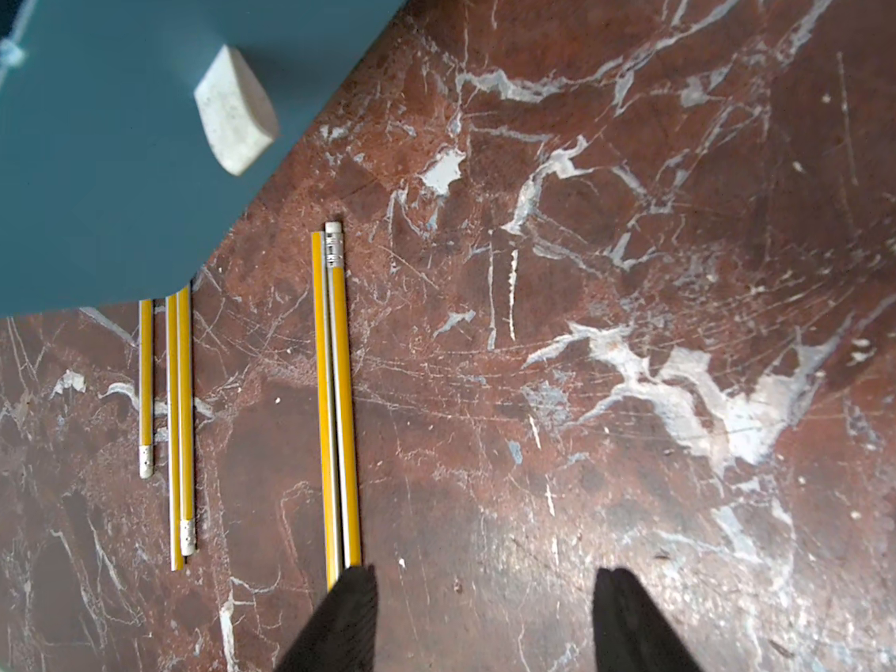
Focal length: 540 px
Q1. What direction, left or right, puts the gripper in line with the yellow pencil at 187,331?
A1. Left

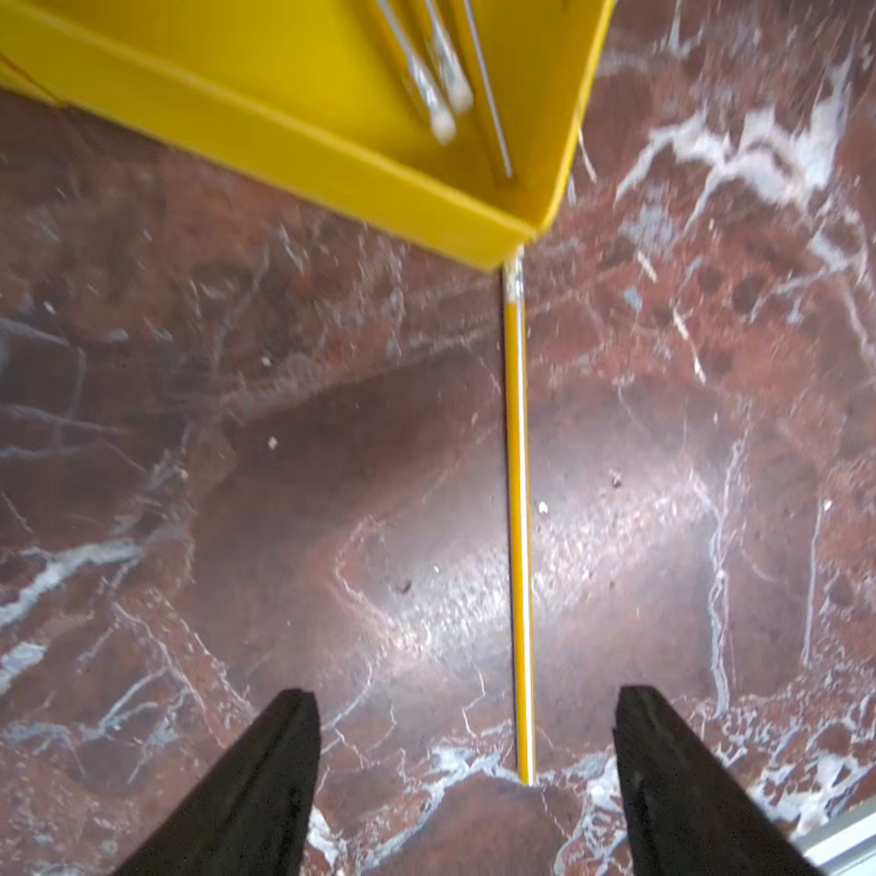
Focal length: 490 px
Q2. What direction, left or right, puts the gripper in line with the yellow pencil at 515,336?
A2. Right

